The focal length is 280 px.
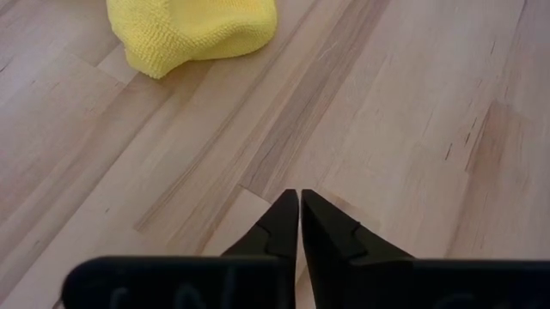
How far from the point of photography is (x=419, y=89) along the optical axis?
0.209 m

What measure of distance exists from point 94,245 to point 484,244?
0.785 ft

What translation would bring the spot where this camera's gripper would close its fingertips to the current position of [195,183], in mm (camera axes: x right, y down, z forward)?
(-59, -4, 56)

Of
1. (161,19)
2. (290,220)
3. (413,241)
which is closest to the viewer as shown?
(290,220)

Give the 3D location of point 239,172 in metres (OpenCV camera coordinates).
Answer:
(-0.023, 0.010, 0.171)

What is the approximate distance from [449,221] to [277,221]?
6.30 inches

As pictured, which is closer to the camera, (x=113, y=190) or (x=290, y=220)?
(x=290, y=220)

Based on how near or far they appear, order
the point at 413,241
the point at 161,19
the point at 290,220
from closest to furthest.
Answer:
the point at 290,220 → the point at 161,19 → the point at 413,241

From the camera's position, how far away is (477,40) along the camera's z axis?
232 mm

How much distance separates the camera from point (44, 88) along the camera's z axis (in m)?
0.165

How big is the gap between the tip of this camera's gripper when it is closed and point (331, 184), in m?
0.073

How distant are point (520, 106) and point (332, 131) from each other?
0.531 ft

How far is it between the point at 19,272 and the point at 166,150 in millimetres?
93

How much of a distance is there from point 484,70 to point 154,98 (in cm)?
25.3

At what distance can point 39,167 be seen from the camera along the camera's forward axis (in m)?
0.153

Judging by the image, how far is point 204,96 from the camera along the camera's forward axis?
0.181 metres

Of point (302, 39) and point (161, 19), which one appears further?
point (302, 39)

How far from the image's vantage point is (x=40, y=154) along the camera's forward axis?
15.5 cm

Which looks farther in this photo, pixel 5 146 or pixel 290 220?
pixel 5 146

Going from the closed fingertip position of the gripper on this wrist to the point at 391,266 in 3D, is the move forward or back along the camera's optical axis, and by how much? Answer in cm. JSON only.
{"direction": "back", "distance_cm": 6.8}

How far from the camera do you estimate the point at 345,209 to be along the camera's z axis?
0.577 feet

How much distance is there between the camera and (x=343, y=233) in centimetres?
6.9

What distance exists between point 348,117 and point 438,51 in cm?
10.3

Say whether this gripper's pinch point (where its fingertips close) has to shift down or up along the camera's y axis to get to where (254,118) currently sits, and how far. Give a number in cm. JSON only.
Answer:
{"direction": "up", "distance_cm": 4.4}

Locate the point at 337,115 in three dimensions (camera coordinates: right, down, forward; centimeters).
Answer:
(4.2, -2.9, 19.3)

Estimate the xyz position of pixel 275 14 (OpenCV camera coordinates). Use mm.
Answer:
(-1, -97, 188)

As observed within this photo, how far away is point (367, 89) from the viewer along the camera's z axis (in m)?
0.202
